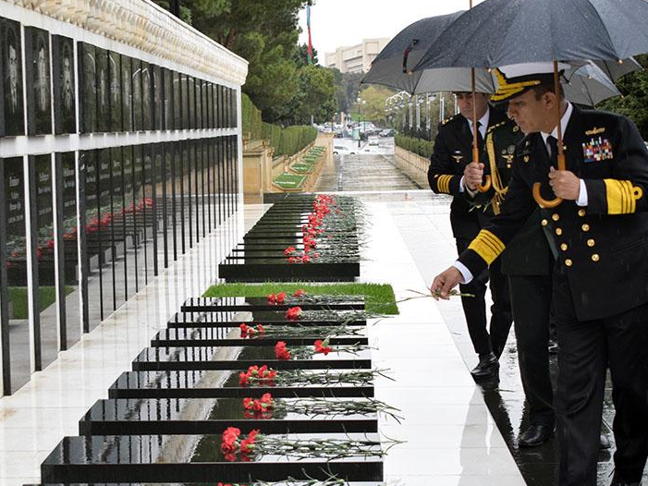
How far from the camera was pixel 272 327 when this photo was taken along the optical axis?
938 centimetres

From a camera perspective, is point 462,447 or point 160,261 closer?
point 462,447

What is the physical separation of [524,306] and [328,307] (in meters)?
3.92

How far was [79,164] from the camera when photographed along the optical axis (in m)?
10.9

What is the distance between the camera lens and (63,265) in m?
10.2

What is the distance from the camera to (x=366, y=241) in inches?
719

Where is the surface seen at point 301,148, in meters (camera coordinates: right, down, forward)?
(-1.21, -5.16, 73.24)

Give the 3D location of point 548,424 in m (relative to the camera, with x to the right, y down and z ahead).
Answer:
(1.18, 0.96, 7.12)

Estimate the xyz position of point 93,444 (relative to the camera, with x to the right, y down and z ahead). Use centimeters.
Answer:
(-100, 88, 579)

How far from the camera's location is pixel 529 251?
6.64 metres

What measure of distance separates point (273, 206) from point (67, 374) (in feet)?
48.3

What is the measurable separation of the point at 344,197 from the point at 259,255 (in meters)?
12.4

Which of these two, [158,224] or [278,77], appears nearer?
[158,224]

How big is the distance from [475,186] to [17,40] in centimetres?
326

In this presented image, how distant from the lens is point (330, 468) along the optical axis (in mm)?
5404

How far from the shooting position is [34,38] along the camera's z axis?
9403 mm

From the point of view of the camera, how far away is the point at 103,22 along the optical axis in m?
11.7

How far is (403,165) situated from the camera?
71375 mm

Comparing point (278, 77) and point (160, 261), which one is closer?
point (160, 261)

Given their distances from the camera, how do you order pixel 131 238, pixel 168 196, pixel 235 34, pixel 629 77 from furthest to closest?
pixel 235 34 > pixel 629 77 > pixel 168 196 > pixel 131 238

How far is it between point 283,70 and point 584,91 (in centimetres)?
3936

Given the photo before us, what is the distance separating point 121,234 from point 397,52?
444cm

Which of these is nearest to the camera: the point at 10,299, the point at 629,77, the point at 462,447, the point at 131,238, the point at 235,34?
the point at 462,447
